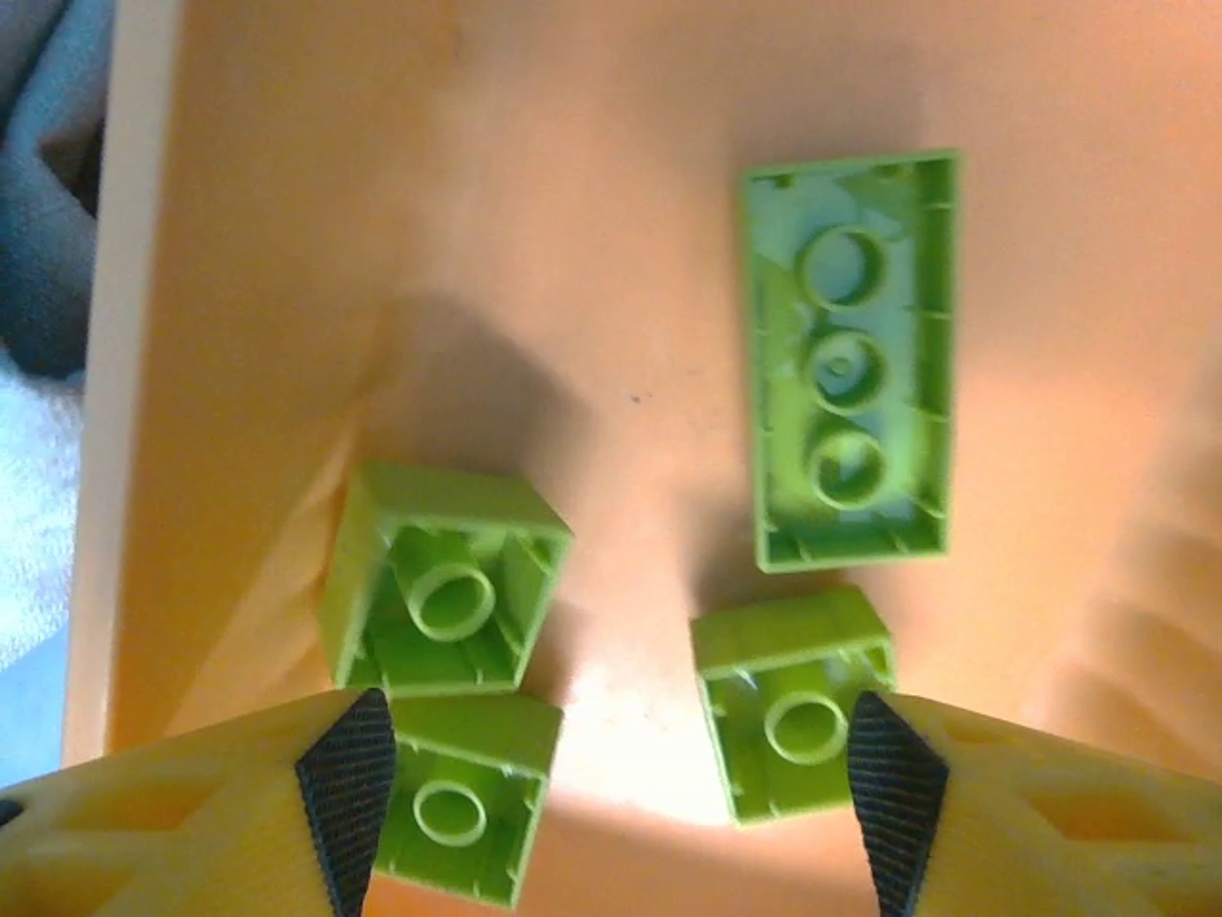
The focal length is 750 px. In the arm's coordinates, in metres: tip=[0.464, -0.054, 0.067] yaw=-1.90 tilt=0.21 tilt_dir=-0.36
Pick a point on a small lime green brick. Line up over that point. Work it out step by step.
Small lime green brick: at (783, 667)
Spot straight below the gripper: (621, 568)
Error right in the picture: about 0.028 m
Error up in the picture: about -0.010 m
Picture right, in the arm's axes = (cos(yaw), sin(yaw)) = (cos(-1.90), sin(-1.90)) = (-0.323, -0.946)
Picture up, in the arm's axes = (-sin(yaw), cos(yaw)) = (0.946, -0.323)
Move = error right * picture right + error up * picture up = 0.028 * (-0.323, -0.946) + (-0.010) * (0.946, -0.323) = (-0.019, -0.023) m
Target = tip + move = (0.464, -0.054) + (-0.019, -0.023) = (0.445, -0.077) m
Length of the move = sqrt((-0.019)^2 + (-0.023)^2) = 0.030 m
Lined up before moving (within 0.02 m)? 0.030 >= 0.02, so no
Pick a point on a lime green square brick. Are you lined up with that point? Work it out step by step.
Lime green square brick: at (472, 768)
Spot straight below the gripper: (621, 568)
Error right in the picture: about -0.027 m
Error up in the picture: about -0.030 m
Picture right, in the arm's axes = (cos(yaw), sin(yaw)) = (cos(-1.90), sin(-1.90)) = (-0.323, -0.946)
Picture up, in the arm's axes = (-sin(yaw), cos(yaw)) = (0.946, -0.323)
Move = error right * picture right + error up * picture up = -0.027 * (-0.323, -0.946) + (-0.030) * (0.946, -0.323) = (-0.020, 0.035) m
Target = tip + move = (0.464, -0.054) + (-0.020, 0.035) = (0.444, -0.019) m
Length of the move = sqrt((-0.020)^2 + 0.035^2) = 0.040 m
Lined up (within 0.02 m)? 0.040 >= 0.02, so no
